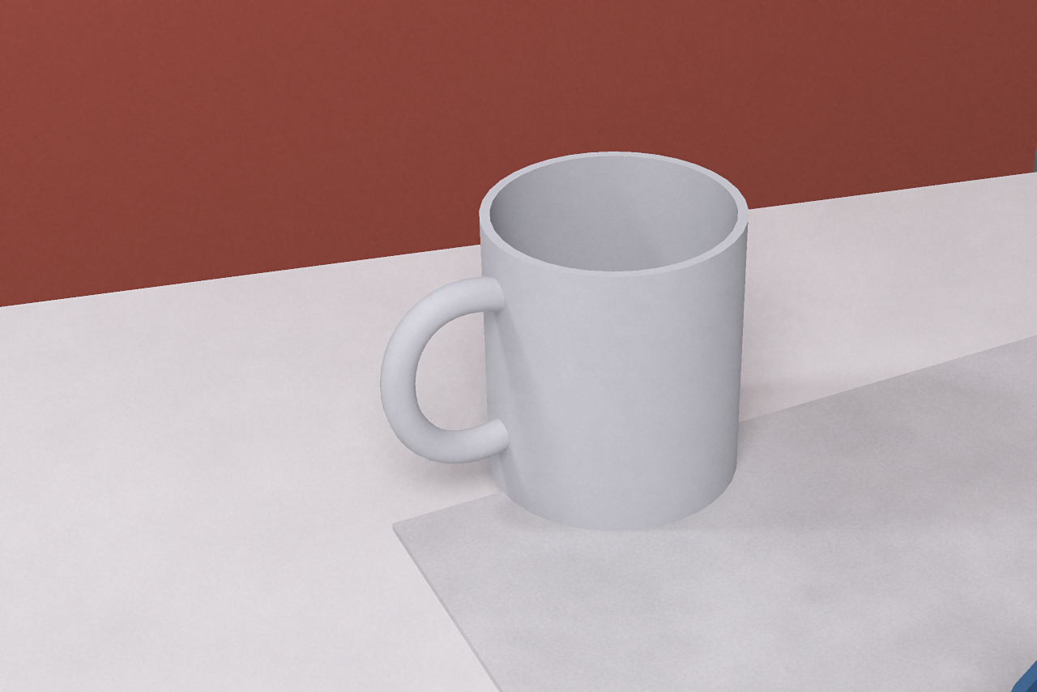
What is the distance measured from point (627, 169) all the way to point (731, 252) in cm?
6.3

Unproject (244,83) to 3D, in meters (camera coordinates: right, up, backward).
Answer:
(-0.131, 0.126, -0.868)

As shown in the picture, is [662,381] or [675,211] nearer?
[662,381]

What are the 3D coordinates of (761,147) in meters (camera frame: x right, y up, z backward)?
(0.128, 0.104, -0.950)

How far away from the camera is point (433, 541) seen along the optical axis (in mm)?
530

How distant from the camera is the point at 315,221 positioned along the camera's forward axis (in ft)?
3.000

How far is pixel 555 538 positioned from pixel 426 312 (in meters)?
0.080

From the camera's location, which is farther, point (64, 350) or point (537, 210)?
point (64, 350)

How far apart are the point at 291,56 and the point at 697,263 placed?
0.422 meters

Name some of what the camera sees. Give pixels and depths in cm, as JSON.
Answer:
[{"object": "mug", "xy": [596, 347], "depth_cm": 49.9}]

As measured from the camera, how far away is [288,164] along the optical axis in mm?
895

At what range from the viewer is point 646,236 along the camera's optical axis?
1.843ft

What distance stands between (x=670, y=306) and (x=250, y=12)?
42.0cm

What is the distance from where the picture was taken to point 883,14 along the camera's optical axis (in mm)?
925

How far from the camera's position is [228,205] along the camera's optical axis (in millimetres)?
899

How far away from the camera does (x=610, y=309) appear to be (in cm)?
49.2

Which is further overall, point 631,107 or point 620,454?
point 631,107

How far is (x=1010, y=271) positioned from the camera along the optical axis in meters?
0.660
